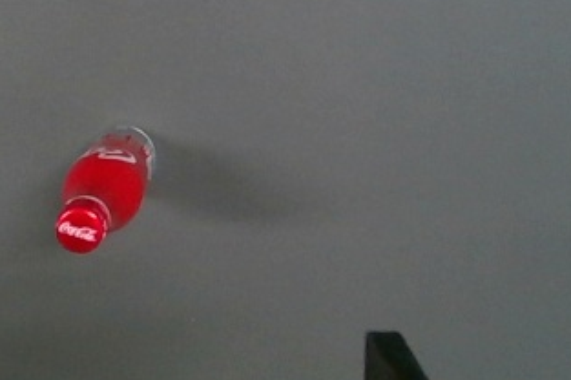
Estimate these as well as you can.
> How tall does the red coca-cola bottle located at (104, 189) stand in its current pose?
It stands 7.2 in high.
